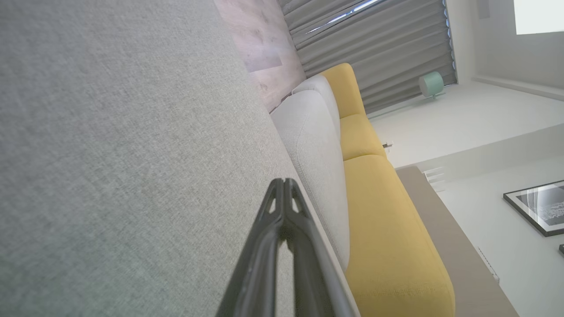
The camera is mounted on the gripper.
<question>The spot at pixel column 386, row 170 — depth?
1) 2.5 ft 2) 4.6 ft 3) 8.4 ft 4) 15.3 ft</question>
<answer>2)</answer>
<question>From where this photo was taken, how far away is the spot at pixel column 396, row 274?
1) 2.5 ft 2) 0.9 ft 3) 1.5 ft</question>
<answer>1)</answer>
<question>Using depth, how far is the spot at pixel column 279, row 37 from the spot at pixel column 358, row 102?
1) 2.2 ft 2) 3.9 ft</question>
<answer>2)</answer>
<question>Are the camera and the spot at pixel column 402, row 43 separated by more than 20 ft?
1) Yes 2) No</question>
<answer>2)</answer>
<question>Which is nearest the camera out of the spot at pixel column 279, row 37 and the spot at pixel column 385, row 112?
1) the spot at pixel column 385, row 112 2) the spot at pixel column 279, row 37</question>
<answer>2)</answer>
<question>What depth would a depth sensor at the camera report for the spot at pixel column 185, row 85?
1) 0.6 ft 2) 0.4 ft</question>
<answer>1)</answer>
